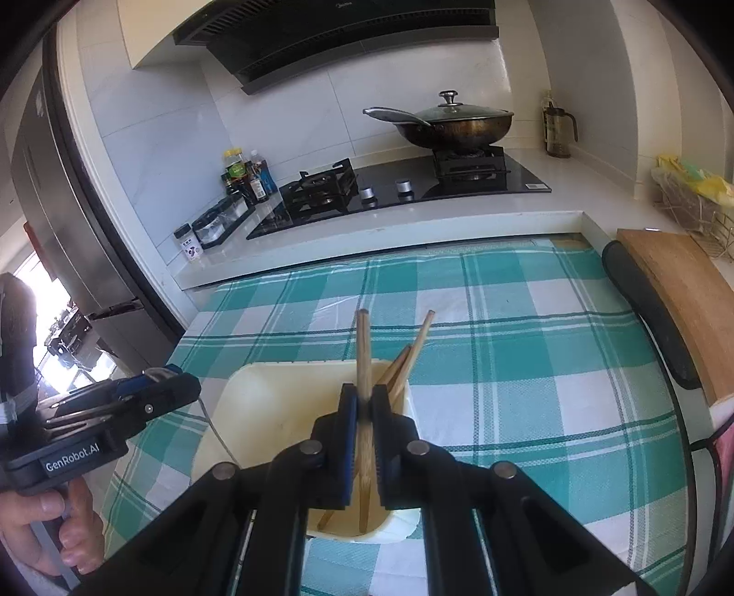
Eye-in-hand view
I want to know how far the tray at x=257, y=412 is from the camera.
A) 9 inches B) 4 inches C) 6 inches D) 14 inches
A
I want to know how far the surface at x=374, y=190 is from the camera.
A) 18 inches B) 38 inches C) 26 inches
C
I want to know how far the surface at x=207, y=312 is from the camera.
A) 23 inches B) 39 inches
A
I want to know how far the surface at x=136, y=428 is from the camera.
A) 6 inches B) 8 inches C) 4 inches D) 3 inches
C
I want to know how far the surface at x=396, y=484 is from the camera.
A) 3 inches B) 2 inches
A
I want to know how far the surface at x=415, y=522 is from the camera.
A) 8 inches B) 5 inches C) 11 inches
A
